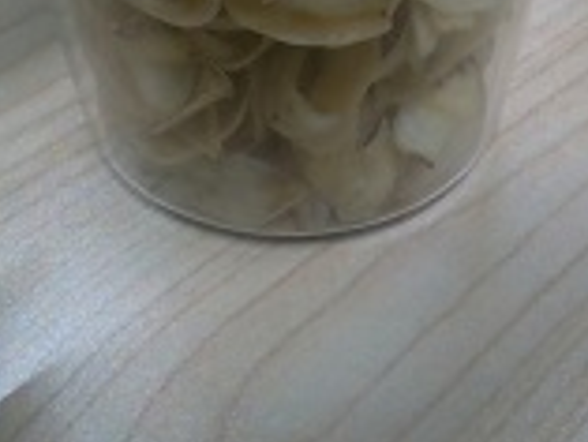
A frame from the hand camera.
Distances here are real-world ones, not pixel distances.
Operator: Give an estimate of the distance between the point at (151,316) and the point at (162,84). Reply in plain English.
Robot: approx 35 mm
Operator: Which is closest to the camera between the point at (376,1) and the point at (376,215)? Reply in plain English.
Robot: The point at (376,1) is closer to the camera.
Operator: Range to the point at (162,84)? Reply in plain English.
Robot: It's 107 mm away.
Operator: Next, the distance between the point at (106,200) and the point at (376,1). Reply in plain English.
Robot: I'd say 60 mm.
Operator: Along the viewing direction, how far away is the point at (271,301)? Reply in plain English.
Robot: Maybe 122 mm.
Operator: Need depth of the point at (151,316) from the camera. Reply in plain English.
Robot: Depth: 121 mm.
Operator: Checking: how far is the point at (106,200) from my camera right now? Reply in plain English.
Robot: Approximately 134 mm.
